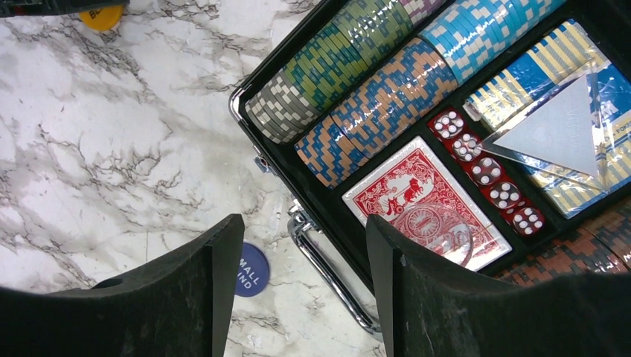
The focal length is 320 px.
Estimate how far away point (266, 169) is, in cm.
22.2
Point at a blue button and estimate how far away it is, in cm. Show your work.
Position in the image: (253, 275)
Opposite edges: (249, 296), (258, 248)
Span in pixels = sqrt((258 - 249)**2 + (296 - 248)**2) = 49 px
Actual span ~ 4.3 cm
Distance from the camera = focal length * actual span / span in pixels = 320 * 4.3 / 49 = 28.1 cm
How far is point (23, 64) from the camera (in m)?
0.317
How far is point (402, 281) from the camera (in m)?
0.086
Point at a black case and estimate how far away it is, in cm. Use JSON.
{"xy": [332, 212], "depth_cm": 21.0}
